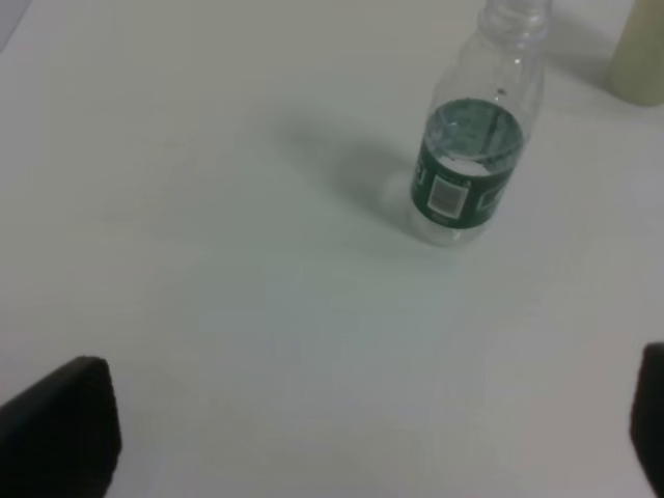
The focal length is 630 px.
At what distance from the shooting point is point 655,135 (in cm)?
48.8

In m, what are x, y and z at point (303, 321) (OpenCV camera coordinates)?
(-0.016, 0.045, 0.371)

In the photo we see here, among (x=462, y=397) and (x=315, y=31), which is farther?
(x=315, y=31)

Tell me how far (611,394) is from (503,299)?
0.078 m

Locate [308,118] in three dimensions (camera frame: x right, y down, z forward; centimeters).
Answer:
(-1.7, -9.7, 48.4)

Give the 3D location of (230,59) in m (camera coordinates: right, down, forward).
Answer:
(-0.082, -0.153, 0.523)

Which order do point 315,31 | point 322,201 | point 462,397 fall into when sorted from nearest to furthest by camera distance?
point 462,397 → point 322,201 → point 315,31

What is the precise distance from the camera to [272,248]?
40.4cm

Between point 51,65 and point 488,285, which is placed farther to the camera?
point 51,65

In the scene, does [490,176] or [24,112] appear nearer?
[490,176]

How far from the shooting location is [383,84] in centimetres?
51.2

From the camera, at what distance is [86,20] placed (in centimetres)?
54.9

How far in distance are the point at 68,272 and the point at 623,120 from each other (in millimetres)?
417

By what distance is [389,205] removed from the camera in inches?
17.02

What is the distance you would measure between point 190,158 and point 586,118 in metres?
0.305

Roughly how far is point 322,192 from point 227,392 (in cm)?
15.9

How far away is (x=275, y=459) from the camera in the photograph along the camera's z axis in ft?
1.048

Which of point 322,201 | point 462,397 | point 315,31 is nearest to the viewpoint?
point 462,397

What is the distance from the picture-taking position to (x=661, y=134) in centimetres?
48.9

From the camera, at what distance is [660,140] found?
1.589 feet

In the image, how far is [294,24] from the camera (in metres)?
0.557

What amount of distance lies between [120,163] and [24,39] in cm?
17.5

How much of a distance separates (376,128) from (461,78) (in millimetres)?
154
